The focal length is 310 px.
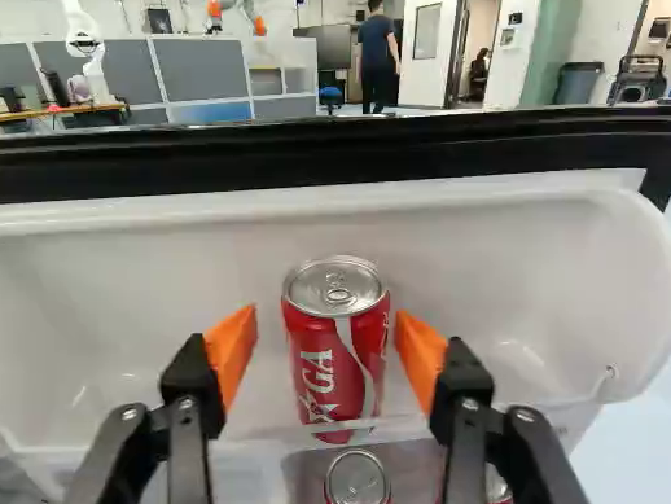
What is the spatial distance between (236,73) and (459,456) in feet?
12.504

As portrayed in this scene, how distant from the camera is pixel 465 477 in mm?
92

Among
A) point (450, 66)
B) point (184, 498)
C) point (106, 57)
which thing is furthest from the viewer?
point (450, 66)

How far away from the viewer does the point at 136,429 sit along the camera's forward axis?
4.11 inches

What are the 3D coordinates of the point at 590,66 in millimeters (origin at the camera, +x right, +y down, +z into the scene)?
(5055, -3678, 6242)

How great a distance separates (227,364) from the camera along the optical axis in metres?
0.139

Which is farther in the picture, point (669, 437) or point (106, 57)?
point (106, 57)

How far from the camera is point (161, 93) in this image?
2.875m

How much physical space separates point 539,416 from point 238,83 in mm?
3802

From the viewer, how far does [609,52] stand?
6.059m

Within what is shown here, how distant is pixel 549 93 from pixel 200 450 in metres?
8.843

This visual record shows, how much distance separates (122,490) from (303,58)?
431.8 cm

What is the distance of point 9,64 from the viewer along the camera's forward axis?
2174 millimetres

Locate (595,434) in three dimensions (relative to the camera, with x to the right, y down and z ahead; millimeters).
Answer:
(698, 491, 811)

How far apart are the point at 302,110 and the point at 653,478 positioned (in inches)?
157.69

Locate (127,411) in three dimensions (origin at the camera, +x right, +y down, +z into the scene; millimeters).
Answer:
(-78, 60, 112)

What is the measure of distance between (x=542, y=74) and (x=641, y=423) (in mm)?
7653

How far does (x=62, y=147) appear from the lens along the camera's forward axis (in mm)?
143

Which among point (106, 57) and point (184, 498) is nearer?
point (184, 498)

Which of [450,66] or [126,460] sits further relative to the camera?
[450,66]

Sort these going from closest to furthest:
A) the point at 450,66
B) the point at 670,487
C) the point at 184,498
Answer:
the point at 184,498, the point at 670,487, the point at 450,66

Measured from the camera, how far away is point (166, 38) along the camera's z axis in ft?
9.077

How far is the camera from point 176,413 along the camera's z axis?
11.1 cm
